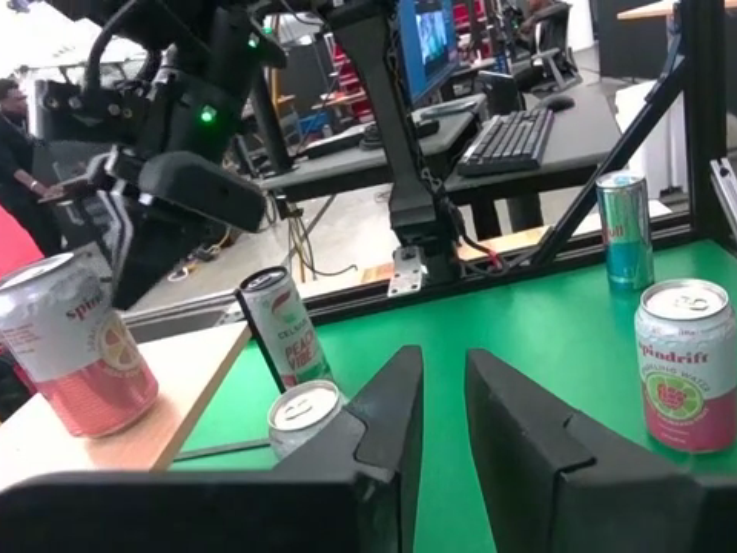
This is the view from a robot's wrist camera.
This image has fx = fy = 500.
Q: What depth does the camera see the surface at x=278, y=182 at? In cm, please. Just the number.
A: 118.4
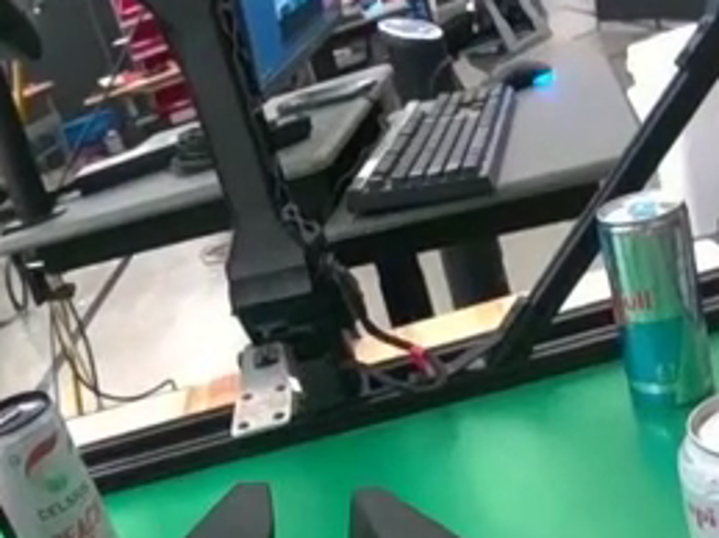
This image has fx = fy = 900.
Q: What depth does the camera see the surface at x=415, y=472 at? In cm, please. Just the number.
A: 62.7
